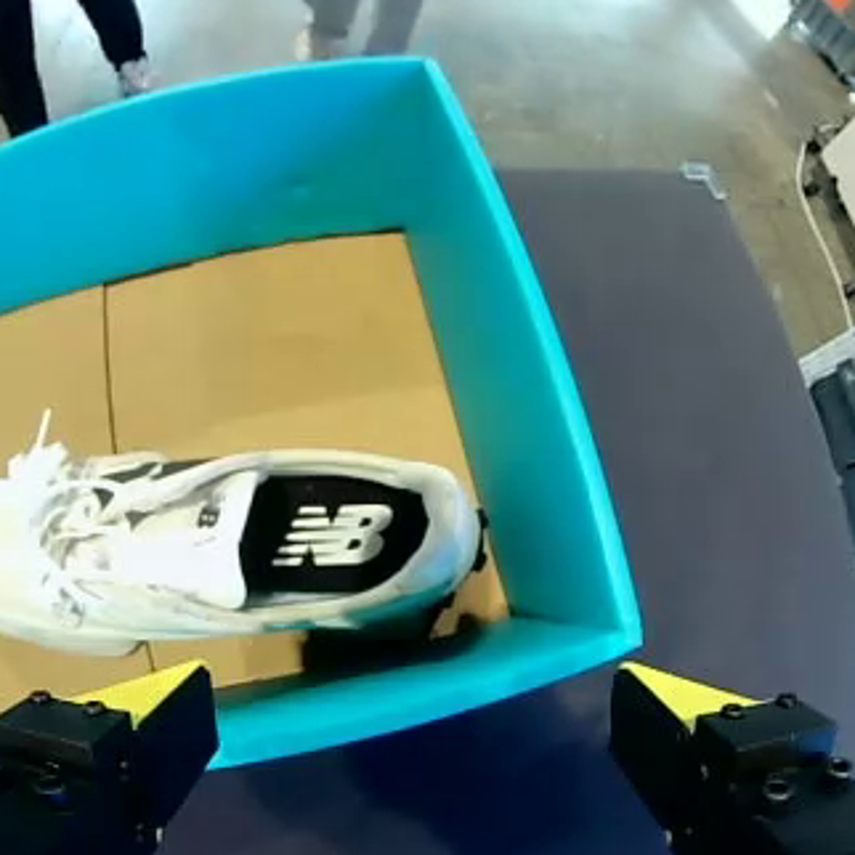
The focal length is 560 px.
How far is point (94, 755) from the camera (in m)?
0.061
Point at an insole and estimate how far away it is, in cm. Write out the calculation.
Pixel: (293, 527)
Edges: (333, 476), (333, 593)
Apparent size = 593 - 476 = 117 px
Actual size ~ 4.7 cm
Depth = focal length * actual size / apparent size = 560 * 4.7 / 117 = 22.5 cm
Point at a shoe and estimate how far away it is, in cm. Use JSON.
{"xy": [110, 553], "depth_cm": 20.4}
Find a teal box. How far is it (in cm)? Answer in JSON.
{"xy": [359, 147], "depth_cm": 28.3}
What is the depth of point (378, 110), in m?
0.259
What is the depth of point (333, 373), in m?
0.336
